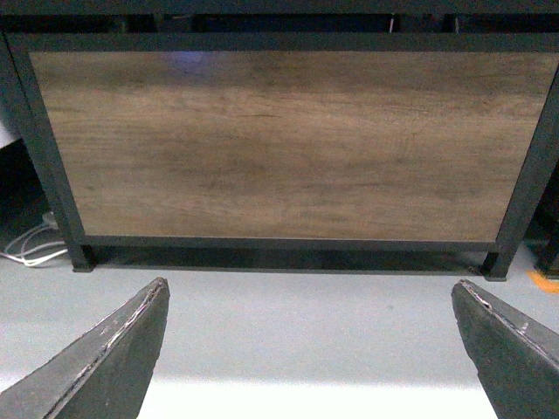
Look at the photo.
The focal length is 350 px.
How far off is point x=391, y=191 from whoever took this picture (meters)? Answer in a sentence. From where the picture was taken, point x=391, y=191 is about 0.706 meters away.
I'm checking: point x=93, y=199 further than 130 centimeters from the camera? No
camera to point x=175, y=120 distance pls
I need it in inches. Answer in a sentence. Point x=175, y=120 appears at a camera distance of 25.1 inches.
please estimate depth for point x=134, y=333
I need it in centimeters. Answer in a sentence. The distance between the lens and point x=134, y=333 is 8.0 centimeters.
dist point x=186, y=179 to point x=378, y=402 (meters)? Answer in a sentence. Point x=186, y=179 and point x=378, y=402 sit about 0.546 meters from each other.
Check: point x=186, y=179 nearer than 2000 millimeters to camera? Yes
